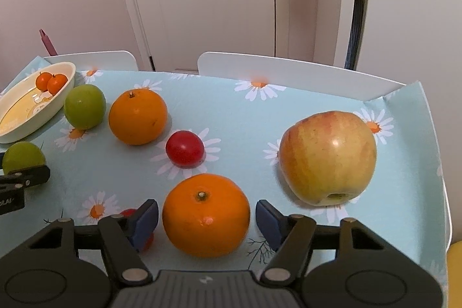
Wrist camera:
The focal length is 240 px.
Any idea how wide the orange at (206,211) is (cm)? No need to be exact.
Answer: 5
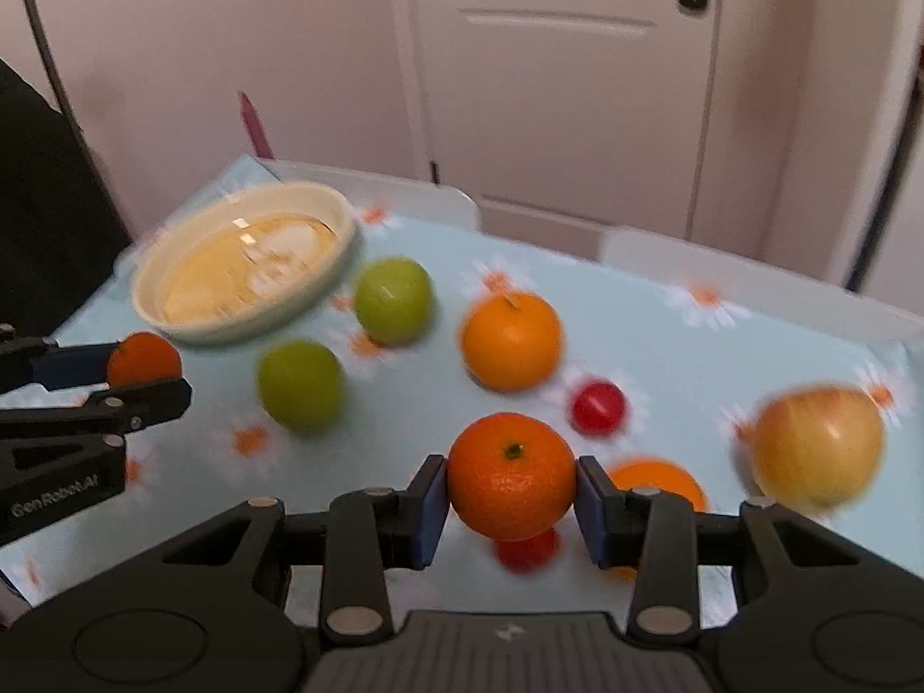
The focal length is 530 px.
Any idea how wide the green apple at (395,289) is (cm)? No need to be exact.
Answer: 5
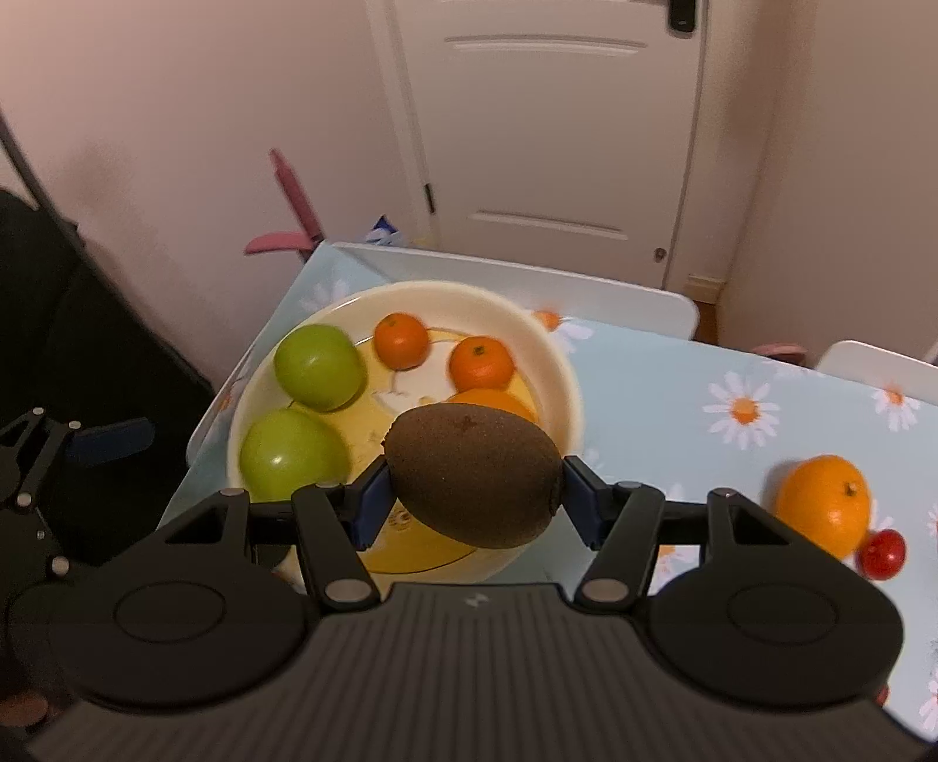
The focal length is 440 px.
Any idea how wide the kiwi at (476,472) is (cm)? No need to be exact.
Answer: 5
